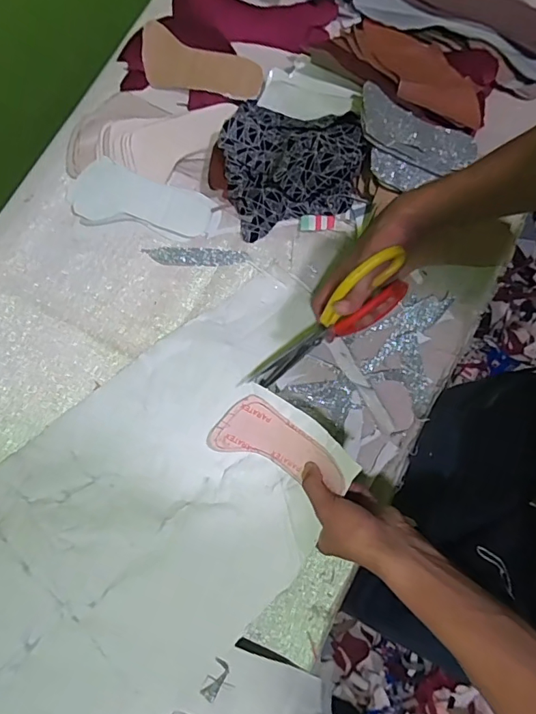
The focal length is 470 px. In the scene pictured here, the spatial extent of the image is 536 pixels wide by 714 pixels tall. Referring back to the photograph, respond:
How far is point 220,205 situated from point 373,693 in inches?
48.81

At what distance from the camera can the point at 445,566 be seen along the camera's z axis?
39.4 centimetres

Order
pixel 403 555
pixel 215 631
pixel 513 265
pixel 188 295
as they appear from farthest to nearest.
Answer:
pixel 513 265, pixel 188 295, pixel 215 631, pixel 403 555

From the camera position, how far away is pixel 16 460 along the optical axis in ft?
1.77

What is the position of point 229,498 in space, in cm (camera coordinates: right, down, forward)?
(-4.4, 15.9, 51.8)

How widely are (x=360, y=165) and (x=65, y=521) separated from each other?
21.78 inches

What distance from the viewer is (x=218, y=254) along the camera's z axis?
607 mm

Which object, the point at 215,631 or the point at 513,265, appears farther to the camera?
the point at 513,265

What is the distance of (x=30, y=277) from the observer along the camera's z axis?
0.58 metres

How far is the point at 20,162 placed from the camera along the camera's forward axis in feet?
4.42

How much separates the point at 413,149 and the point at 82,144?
421 mm

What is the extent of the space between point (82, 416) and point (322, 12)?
640 mm

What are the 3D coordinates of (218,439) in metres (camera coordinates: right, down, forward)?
(-0.057, 0.094, 0.530)

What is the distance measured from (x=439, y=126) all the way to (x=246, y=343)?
15.48 inches

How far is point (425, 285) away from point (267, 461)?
31.2cm

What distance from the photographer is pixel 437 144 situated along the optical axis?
61.1 centimetres

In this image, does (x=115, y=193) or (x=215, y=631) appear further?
(x=115, y=193)

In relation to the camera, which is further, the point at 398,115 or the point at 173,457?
the point at 398,115

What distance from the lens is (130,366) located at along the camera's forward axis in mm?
567

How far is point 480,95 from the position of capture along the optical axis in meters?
0.66

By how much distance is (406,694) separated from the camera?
1.18m

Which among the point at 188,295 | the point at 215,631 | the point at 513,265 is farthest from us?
the point at 513,265

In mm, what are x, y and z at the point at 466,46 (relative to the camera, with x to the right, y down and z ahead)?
(274, -429, 671)
